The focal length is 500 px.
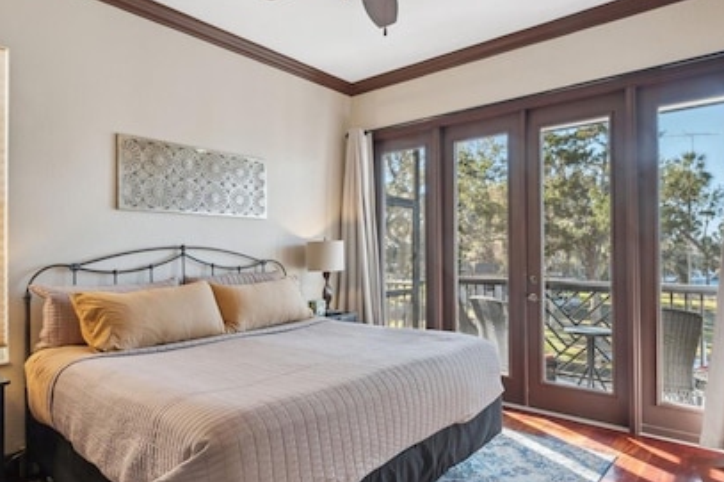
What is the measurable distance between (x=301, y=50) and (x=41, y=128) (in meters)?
2.10

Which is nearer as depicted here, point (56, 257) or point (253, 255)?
point (56, 257)

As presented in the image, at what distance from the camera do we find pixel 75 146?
10.3 ft

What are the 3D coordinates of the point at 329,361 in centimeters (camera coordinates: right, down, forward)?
(-15, 57, 235)

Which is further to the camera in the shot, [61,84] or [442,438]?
[61,84]

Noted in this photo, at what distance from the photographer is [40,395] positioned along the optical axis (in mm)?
2480

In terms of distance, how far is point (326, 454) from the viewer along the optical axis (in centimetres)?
181

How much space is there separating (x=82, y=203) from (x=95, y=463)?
1749mm

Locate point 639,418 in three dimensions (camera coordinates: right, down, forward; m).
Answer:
(1.87, 1.20, 3.37)

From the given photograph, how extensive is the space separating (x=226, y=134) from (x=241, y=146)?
0.52ft

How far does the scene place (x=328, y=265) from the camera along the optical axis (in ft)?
14.3

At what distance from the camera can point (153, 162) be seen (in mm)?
3509

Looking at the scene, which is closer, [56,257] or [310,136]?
[56,257]

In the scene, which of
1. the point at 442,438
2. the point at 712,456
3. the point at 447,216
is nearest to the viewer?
the point at 442,438

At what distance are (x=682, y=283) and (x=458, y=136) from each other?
6.80 ft

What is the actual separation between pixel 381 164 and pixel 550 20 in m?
1.94

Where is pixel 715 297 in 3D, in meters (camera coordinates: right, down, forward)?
(2.21, 0.36, 3.11)

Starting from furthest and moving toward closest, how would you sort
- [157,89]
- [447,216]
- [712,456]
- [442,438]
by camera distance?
[447,216], [157,89], [712,456], [442,438]

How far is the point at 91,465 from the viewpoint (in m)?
2.12

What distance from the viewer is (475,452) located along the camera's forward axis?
9.59ft

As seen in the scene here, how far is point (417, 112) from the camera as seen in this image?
15.1 ft

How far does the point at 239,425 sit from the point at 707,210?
3.13 meters

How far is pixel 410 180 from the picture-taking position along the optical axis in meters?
4.74
